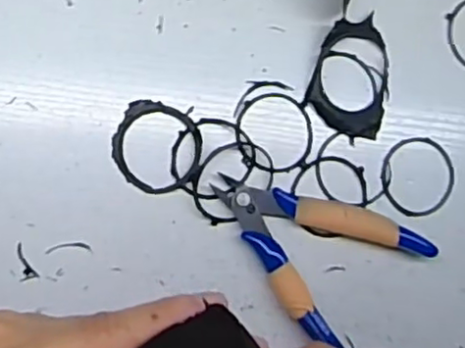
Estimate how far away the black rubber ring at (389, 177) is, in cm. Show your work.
Endpoints: (417, 137), (417, 217)
Physical span ≈ 4.5 cm
Apparent span = 217 - 137 = 80 px
Focal length ≈ 660 px
Depth = focal length × physical span / apparent span = 660 × 4.5 / 80 = 37.1 cm
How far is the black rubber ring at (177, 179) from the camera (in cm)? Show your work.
Endpoints: (158, 101), (158, 194)
Physical span ≈ 4.9 cm
Apparent span = 194 - 101 = 93 px
Depth = focal length × physical span / apparent span = 660 × 4.9 / 93 = 34.8 cm
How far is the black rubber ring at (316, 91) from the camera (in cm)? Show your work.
Endpoints: (370, 14), (342, 134)
Physical span ≈ 6.8 cm
Apparent span = √((370 - 342)² + (134 - 14)²) = 123 px
Depth = focal length × physical span / apparent span = 660 × 6.8 / 123 = 36.5 cm
